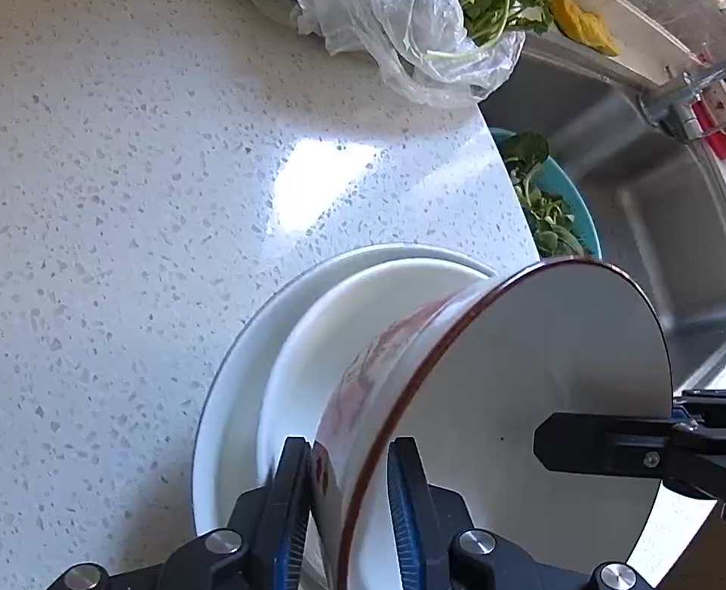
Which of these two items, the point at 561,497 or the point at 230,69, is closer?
the point at 561,497

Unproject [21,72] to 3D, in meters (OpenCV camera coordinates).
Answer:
(-0.153, -0.106, 0.152)

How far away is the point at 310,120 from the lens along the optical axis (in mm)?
220

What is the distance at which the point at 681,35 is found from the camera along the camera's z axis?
1.714 ft

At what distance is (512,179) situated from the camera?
50.0 cm

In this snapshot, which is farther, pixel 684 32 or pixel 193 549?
pixel 684 32

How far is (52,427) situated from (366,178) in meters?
0.177

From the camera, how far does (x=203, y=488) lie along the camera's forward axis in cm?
11.4

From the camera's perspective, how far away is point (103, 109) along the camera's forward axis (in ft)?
0.555

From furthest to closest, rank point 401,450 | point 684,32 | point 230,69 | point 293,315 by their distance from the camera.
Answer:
point 684,32 > point 230,69 > point 293,315 > point 401,450

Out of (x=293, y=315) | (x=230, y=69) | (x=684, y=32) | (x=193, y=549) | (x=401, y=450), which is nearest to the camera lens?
(x=193, y=549)

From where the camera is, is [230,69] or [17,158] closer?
[17,158]

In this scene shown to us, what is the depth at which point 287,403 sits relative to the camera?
12.6 centimetres

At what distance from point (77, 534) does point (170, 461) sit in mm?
44

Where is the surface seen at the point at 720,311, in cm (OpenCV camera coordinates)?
(58.9, 1.2, 60.6)

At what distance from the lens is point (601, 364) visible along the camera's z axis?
13.9cm

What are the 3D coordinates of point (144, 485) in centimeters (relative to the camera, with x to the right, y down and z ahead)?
(-7.5, 6.4, 13.9)

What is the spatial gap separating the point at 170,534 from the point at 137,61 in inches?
8.01

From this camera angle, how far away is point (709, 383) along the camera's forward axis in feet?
1.288

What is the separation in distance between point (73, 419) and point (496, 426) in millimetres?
144

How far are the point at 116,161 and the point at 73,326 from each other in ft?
0.229

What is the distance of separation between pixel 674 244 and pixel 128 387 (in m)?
0.814

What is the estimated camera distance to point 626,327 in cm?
13.1
